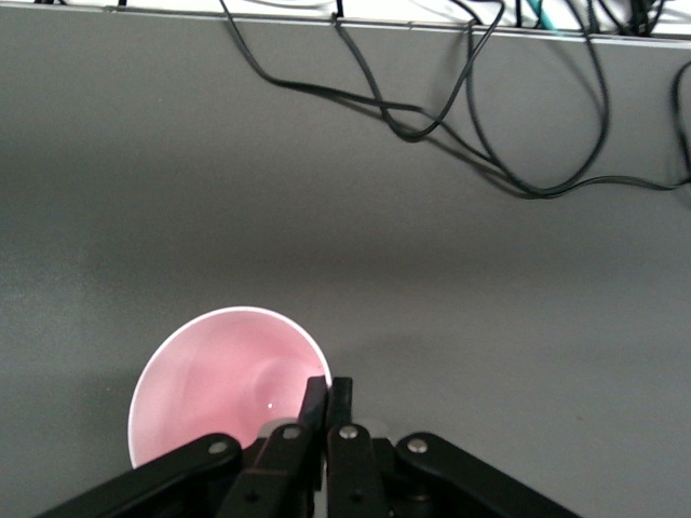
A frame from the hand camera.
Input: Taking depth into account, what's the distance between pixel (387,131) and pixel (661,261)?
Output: 23.6 centimetres
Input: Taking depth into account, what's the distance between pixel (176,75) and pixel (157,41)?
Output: 2.9 centimetres
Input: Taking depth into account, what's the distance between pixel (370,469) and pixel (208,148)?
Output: 25.1 centimetres
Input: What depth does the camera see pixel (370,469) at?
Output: 9.8 centimetres
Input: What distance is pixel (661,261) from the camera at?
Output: 32.2 centimetres
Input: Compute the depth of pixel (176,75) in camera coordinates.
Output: 29.3 centimetres
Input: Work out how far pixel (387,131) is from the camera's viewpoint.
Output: 30.8 centimetres
